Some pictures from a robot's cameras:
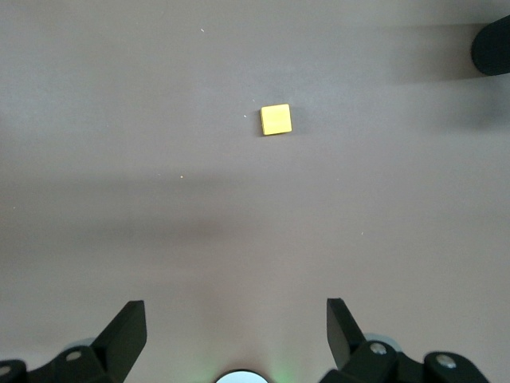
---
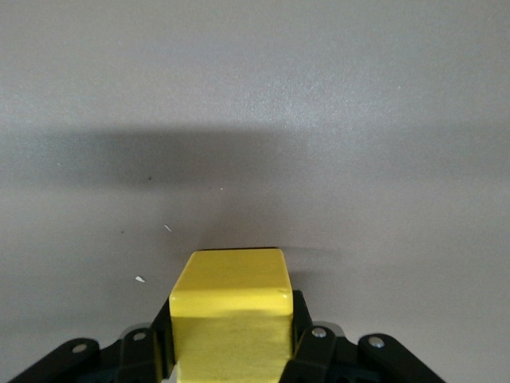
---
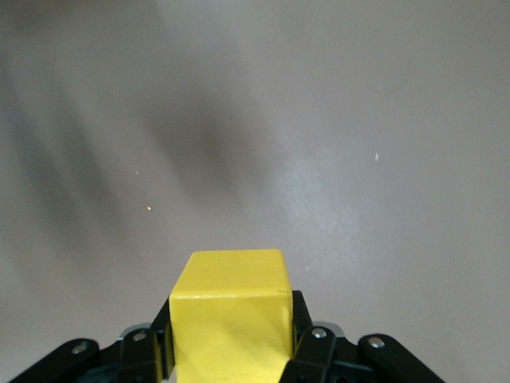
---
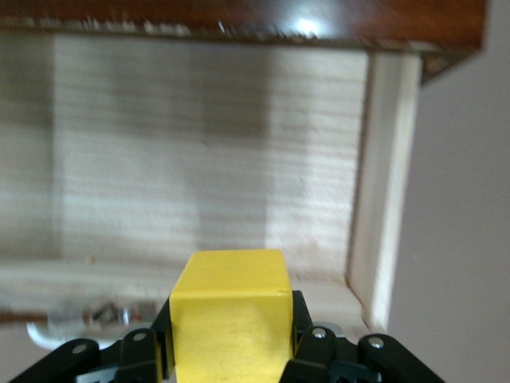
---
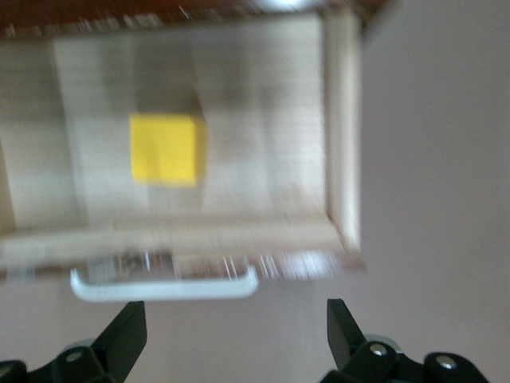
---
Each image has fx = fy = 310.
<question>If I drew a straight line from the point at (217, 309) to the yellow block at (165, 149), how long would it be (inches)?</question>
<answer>10.5</answer>
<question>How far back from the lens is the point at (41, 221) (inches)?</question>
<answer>11.5</answer>
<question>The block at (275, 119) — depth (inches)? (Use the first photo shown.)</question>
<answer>22.0</answer>
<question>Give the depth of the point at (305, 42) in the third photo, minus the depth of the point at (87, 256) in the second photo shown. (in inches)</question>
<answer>6.7</answer>
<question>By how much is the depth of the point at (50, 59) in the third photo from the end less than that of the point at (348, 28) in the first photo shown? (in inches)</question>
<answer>8.7</answer>
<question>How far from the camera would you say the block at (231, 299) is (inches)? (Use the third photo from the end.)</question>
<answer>5.1</answer>
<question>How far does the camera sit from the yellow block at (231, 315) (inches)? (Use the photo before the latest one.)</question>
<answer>5.1</answer>
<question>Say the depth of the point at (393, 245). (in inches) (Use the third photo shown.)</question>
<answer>14.4</answer>
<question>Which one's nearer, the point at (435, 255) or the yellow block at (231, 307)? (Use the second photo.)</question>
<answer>yellow block at (231, 307)</answer>
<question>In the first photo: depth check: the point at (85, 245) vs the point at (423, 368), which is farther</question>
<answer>point at (85, 245)</answer>
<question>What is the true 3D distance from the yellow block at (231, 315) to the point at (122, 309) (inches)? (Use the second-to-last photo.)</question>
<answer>4.3</answer>
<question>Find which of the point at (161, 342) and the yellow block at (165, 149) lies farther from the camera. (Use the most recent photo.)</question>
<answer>point at (161, 342)</answer>
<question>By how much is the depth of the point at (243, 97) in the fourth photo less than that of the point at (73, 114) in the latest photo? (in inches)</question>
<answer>1.8</answer>
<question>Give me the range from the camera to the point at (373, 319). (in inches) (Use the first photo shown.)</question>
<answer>27.3</answer>
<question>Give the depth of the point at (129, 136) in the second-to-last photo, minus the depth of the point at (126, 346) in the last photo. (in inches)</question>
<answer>4.3</answer>
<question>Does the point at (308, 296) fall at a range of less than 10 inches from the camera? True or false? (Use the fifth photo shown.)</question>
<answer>false</answer>
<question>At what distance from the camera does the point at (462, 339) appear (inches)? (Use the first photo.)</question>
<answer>28.0</answer>
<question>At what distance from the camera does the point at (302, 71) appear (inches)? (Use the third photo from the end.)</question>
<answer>13.3</answer>
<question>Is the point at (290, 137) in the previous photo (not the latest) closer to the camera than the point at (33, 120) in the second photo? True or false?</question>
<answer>false</answer>
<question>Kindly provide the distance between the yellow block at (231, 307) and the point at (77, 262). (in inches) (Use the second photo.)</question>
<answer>3.8</answer>
